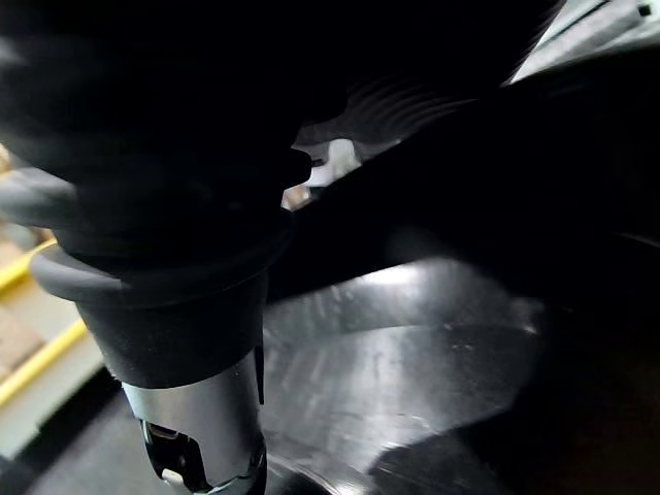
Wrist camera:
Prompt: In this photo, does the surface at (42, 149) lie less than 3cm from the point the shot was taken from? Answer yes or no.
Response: No.

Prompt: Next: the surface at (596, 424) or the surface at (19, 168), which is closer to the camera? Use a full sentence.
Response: Comparing the surface at (596, 424) with the surface at (19, 168), the nearer to the camera is the surface at (19, 168).

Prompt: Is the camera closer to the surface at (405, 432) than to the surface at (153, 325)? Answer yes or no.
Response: No.

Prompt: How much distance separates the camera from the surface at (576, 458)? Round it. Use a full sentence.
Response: In this image, the depth of the surface at (576, 458) is roughly 7cm.

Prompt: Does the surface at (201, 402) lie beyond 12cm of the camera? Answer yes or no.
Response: No.

